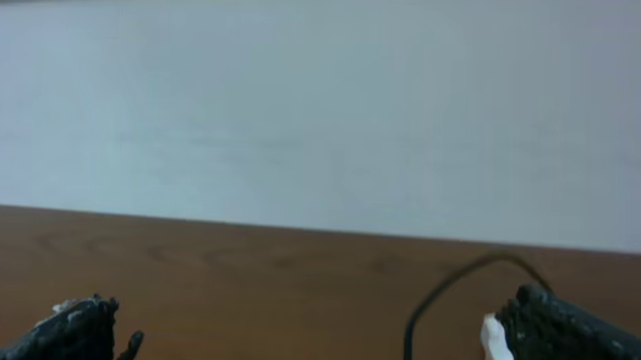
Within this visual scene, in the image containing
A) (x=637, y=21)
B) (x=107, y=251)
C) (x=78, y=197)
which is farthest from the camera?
(x=78, y=197)

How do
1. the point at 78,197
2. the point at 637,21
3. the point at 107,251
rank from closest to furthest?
the point at 637,21 < the point at 107,251 < the point at 78,197

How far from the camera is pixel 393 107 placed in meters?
0.57

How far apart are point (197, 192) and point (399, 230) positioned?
33.5cm

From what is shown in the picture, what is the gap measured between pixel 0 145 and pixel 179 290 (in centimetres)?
48.3

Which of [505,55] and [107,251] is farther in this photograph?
[107,251]

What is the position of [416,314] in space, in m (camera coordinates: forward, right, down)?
(0.437, 0.104, 0.146)

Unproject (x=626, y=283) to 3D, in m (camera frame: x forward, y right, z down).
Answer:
(0.510, 0.382, 0.129)

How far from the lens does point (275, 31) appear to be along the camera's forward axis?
549mm

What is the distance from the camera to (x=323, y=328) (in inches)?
16.89

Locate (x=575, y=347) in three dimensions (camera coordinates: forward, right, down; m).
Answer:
(0.071, 0.045, 0.029)

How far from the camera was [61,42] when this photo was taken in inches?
23.38

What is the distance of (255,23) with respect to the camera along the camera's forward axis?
549 millimetres

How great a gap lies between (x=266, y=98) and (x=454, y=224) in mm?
342

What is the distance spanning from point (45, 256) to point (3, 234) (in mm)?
140

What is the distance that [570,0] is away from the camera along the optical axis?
0.49 m

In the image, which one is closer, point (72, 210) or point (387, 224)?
point (387, 224)

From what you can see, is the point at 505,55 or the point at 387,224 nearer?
the point at 505,55

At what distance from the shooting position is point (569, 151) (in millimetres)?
555

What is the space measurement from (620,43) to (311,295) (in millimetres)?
487

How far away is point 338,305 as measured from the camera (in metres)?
0.47

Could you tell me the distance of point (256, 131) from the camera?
60.4cm

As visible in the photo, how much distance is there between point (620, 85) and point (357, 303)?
0.43 m
